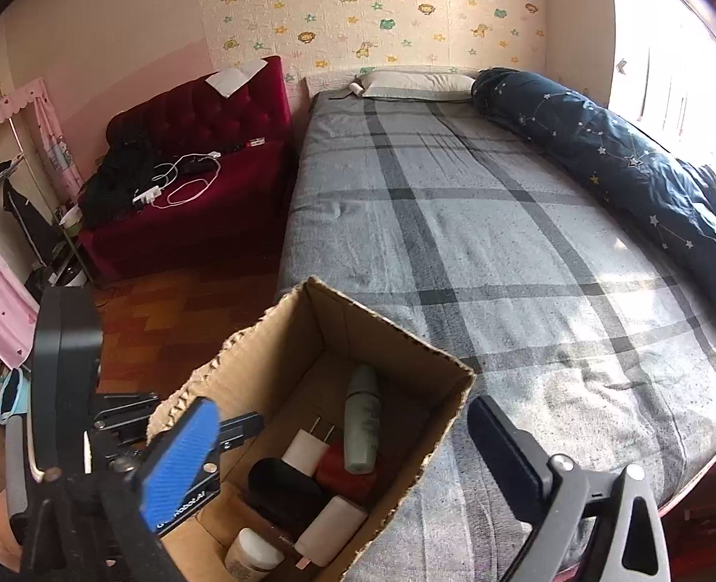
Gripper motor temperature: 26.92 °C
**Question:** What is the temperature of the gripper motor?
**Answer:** 26.92 °C

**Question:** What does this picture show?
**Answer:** A bedroom seen from a gripper-mounted camera, with an open box of small items held in front of a bed and a sofa against the wall.

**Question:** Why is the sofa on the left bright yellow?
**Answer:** The sofa isn't yellow; it is dark red.

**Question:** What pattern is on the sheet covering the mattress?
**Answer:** It has a plaid pattern of wide dark stripes crossing on grey.

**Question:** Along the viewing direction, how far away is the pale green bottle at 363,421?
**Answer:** Looks like 19.3cm.

